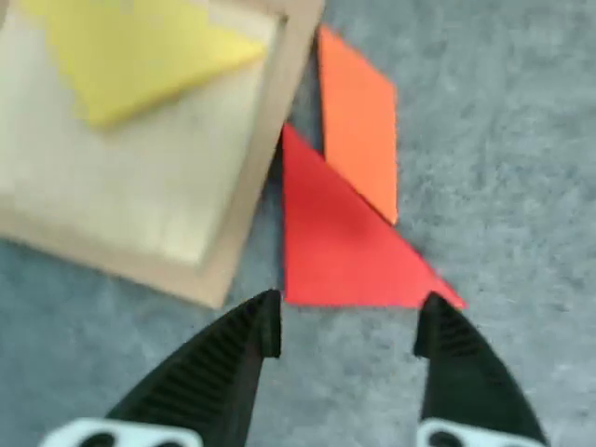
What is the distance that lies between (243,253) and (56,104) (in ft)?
0.30

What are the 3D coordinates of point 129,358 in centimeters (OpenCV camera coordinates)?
(-7.4, 5.6, 17.6)

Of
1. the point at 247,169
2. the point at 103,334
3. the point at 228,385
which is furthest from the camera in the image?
the point at 103,334

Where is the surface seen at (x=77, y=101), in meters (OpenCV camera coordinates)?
(-0.087, -0.046, 0.159)

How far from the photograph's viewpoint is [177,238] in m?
0.17

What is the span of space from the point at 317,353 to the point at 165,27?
13.5 centimetres

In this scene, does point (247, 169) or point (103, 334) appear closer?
point (247, 169)

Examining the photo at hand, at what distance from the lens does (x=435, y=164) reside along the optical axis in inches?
6.26

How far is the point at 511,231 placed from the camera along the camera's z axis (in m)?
0.16

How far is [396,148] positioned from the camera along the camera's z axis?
0.16 m

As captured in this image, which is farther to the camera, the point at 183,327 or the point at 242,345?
the point at 183,327

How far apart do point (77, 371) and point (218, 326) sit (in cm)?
11.1

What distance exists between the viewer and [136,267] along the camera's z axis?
0.16 m

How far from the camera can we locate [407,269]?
0.16 m

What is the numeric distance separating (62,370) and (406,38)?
0.630 ft

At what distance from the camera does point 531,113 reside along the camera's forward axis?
155mm

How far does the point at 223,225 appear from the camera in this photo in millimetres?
158

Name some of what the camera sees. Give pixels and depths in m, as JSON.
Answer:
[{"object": "red triangle", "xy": [335, 252], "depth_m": 0.157}]
